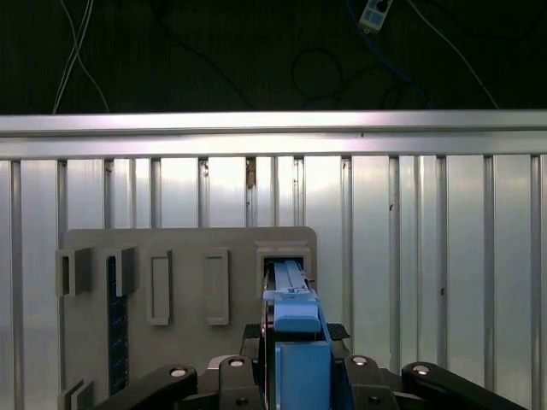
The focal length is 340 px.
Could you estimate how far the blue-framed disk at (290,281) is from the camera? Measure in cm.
~17.8cm.
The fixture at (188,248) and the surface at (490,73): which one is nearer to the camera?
The fixture at (188,248).
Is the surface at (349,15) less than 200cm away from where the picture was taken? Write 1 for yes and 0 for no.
1
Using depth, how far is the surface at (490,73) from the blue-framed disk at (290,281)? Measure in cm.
~125.5cm.
